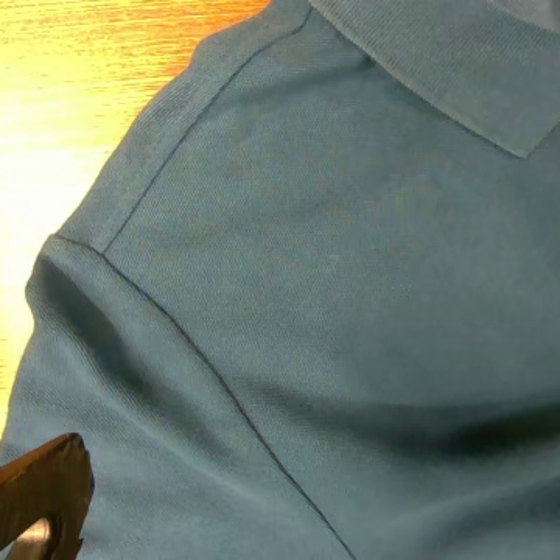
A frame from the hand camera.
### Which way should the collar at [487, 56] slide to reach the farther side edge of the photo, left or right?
left

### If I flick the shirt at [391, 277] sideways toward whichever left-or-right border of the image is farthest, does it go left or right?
left

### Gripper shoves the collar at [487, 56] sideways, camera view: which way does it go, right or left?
right

